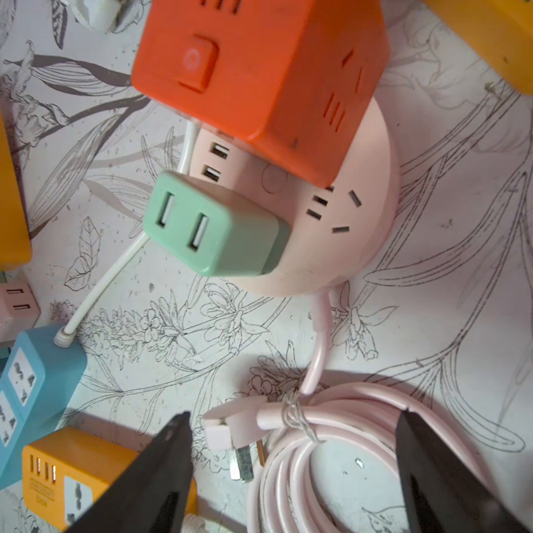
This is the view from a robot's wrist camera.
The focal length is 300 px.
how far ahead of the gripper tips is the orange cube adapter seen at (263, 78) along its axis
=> around 2.8 cm
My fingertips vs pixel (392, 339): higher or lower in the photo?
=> lower
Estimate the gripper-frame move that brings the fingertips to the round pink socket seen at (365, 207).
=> 2.8 cm to the right, 5.1 cm up and 5.8 cm forward
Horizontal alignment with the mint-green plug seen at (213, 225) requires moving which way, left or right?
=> left
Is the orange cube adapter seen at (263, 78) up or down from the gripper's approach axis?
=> up
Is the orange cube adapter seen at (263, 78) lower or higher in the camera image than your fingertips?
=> higher
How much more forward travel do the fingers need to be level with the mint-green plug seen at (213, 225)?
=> around 3.3 cm
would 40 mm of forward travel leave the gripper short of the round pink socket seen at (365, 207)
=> yes
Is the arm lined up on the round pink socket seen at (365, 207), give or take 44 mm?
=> no
